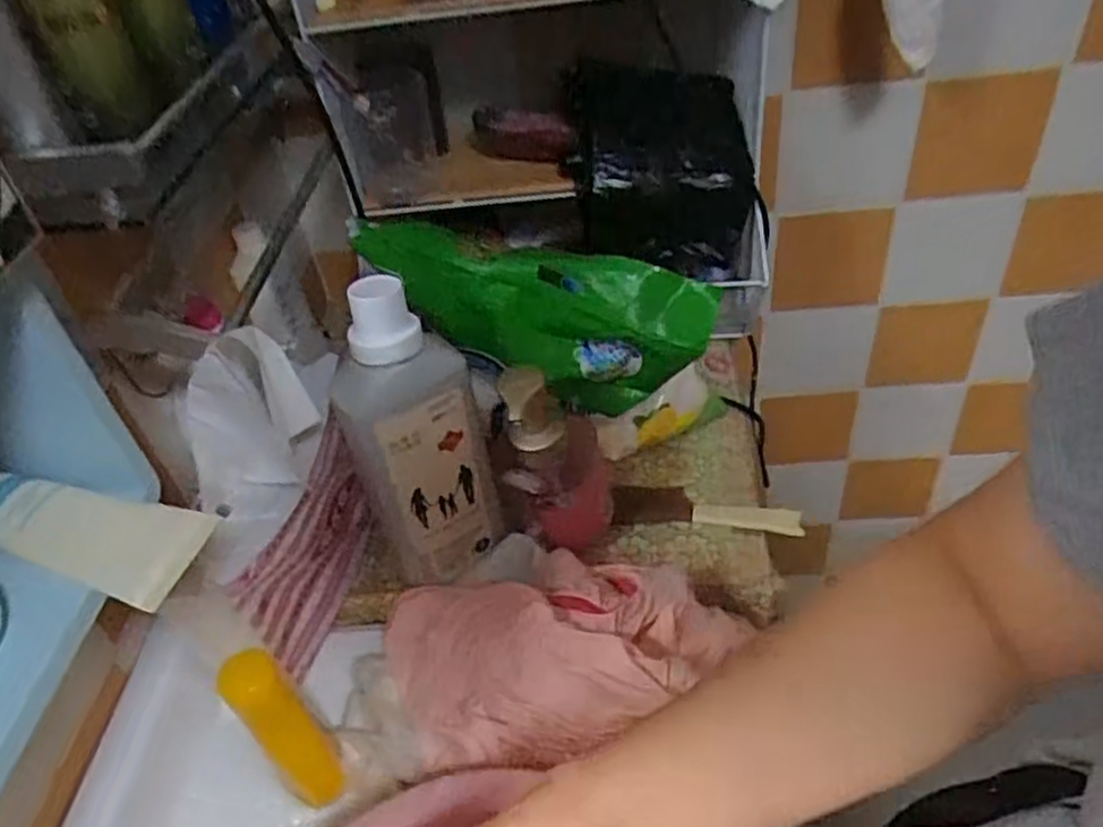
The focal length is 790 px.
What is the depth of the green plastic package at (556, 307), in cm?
61.9
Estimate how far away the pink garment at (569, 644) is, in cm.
55.8
